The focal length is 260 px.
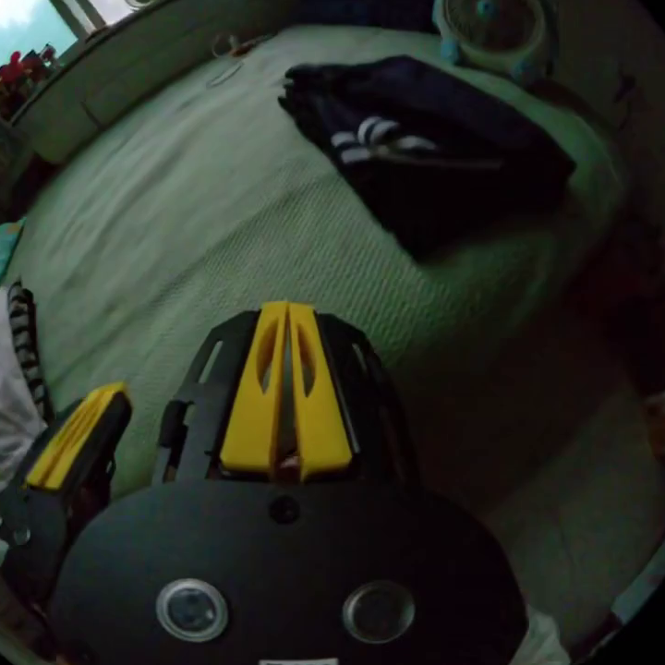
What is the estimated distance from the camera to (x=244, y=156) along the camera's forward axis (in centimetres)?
34.4

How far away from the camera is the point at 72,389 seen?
0.27m

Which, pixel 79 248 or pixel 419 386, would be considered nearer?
pixel 419 386

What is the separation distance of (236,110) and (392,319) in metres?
0.57

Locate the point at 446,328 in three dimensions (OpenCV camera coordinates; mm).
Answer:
(112, -3, 243)

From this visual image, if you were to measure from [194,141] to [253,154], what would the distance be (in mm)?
213

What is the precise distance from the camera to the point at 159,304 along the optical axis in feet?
0.94

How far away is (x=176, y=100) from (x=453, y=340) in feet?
3.77

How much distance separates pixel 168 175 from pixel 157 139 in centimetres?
28.9

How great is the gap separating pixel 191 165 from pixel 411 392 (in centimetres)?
51.1

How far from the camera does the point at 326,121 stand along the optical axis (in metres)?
0.29

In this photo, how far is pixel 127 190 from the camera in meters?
0.40

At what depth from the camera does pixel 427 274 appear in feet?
0.81

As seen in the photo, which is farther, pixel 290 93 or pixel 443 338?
pixel 290 93

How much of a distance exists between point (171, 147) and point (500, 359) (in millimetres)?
727

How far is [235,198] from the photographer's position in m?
0.32

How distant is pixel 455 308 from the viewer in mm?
245

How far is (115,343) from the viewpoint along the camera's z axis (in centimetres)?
28.4

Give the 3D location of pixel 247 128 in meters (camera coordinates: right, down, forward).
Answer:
(-0.149, -0.381, 0.375)

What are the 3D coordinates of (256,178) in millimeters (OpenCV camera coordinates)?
(-104, -220, 320)
